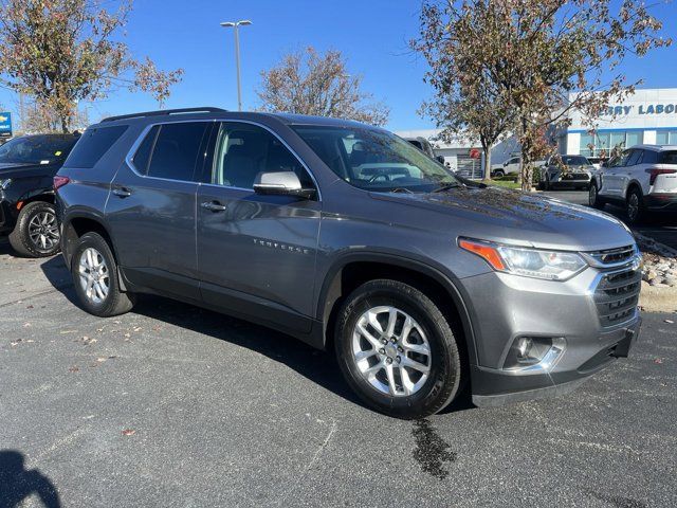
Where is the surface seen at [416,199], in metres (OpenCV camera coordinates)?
(0.46, -0.33, 3.35)

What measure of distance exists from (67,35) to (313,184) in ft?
38.4

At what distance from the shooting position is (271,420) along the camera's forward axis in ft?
11.3

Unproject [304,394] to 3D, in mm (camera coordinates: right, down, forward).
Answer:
(-233, 949, 3801)

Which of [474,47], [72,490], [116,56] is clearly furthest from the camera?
[116,56]

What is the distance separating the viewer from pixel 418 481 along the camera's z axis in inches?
110

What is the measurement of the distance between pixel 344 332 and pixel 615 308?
1.56 m

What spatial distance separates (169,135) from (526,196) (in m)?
2.93

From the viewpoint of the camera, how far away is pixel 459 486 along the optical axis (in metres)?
2.75

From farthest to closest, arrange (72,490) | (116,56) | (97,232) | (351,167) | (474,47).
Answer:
(116,56) > (474,47) > (97,232) > (351,167) > (72,490)

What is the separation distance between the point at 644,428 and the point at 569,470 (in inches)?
29.9

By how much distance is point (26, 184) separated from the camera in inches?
325

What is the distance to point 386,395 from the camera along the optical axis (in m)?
3.38

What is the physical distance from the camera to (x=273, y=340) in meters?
4.88

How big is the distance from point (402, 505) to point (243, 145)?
275 cm

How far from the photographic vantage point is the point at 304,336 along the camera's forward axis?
12.4ft

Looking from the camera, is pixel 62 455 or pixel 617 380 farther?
pixel 617 380

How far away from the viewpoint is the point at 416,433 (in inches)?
128

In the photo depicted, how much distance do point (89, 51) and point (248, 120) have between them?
432 inches

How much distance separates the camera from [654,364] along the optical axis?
427 cm

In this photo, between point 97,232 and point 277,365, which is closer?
point 277,365

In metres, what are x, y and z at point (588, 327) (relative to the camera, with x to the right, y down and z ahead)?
(1.31, 0.39, 2.95)

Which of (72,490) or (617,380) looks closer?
(72,490)
